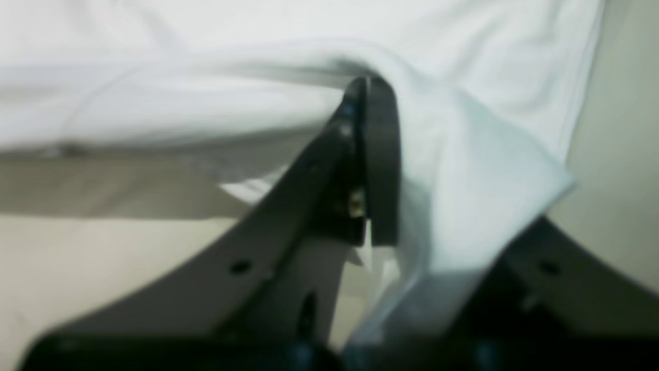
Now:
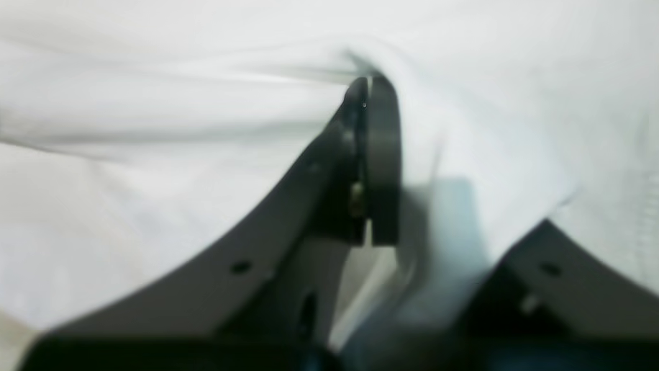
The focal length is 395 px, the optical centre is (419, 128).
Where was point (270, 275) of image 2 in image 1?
on the gripper
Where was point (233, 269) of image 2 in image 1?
on the gripper
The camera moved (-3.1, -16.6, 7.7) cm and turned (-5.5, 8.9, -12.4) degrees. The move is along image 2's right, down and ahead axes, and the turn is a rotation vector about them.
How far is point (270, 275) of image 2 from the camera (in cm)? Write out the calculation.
Match in image 1: it moves with the camera, so can't triangulate
Estimated depth: about 5.7 cm
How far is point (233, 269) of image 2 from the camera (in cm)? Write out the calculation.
Match in image 1: it moves with the camera, so can't triangulate
Estimated depth: about 5.8 cm
